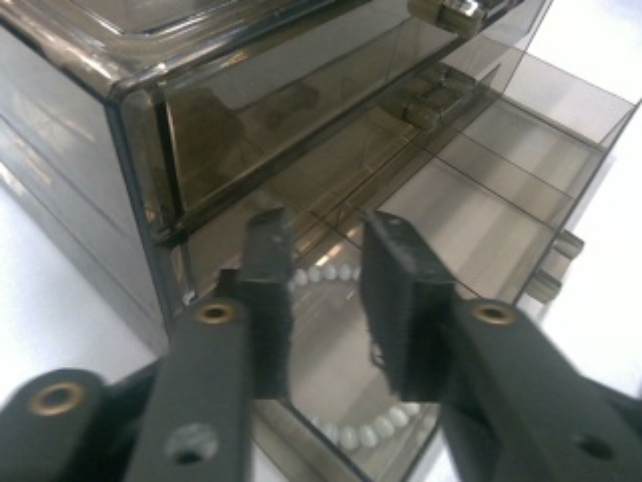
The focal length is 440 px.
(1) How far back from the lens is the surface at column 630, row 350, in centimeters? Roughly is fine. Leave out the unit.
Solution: 17
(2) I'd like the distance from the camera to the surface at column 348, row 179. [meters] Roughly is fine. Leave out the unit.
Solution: 0.16
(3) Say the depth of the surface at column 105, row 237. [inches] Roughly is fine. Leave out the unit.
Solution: 3
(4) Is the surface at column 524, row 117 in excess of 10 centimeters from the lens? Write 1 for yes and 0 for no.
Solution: 1
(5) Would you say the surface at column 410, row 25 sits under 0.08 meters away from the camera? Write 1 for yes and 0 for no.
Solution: 0
